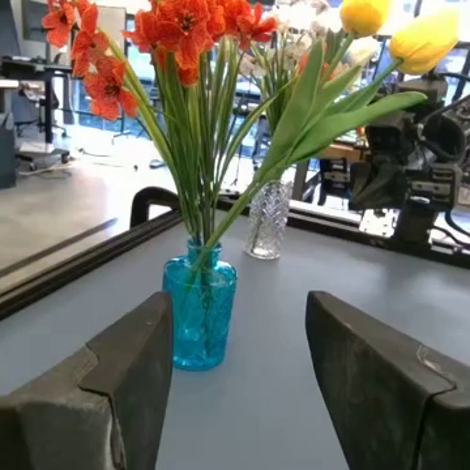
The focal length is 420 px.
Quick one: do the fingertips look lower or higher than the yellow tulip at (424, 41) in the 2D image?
The fingertips are lower in the 2D image.
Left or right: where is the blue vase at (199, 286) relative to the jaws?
Measured against the claw, the blue vase at (199, 286) lies left.
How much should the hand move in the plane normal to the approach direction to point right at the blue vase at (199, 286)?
To center the blue vase at (199, 286) on the tool axis, the gripper moves 1.3 centimetres left and 9.9 centimetres down.
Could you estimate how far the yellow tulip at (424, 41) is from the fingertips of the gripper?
The yellow tulip at (424, 41) sits 26.8 centimetres from the gripper's fingertips.
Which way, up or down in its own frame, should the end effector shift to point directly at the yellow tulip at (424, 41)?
In the gripper's frame, pointing straight at the yellow tulip at (424, 41) requires the gripper to move up.
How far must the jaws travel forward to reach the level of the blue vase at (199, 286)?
The approach-axis offset between the TCP and the blue vase at (199, 286) is 21.6 centimetres.
